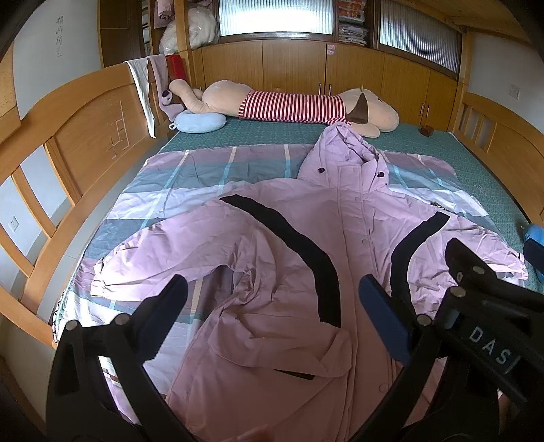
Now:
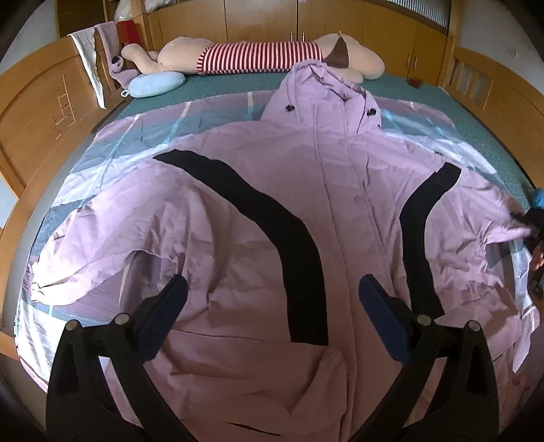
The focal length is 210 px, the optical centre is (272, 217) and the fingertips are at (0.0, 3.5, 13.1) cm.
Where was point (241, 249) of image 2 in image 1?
[289, 270]
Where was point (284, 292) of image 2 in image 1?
[316, 295]
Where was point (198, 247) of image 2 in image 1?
[265, 266]
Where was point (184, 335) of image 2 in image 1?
[257, 316]
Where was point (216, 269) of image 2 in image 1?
[276, 280]
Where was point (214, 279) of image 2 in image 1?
[275, 285]
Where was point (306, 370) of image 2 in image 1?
[328, 337]
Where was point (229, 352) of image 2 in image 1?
[285, 325]
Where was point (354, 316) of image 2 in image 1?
[356, 312]
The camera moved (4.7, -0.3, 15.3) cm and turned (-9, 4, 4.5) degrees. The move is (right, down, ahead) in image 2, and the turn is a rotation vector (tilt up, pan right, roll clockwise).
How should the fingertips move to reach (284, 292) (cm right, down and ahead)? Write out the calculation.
In image 1: (316, 295)
Lens distortion: too large to triangulate
Depth by eye ≈ 20.3 cm
Right of the camera ≈ 1.2 cm
Down from the camera ≈ 7.7 cm
Offset = (right, down, depth) − fingertips = (1.2, 7.7, 20.3) − (0.0, 3.5, 13.1) = (1.2, 4.2, 7.2) cm
Is that point where the fingertips would close? no
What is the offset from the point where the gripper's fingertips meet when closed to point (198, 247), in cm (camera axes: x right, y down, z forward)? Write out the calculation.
In image 1: (265, 266)
Lens distortion: too large to triangulate
Depth by eye ≈ 22.0 cm
Right of the camera ≈ -8.2 cm
Down from the camera ≈ 3.4 cm
Offset = (right, down, depth) − fingertips = (-8.2, 3.4, 22.0) − (0.0, 3.5, 13.1) = (-8.2, -0.1, 8.9) cm
Is that point where the fingertips would close? no
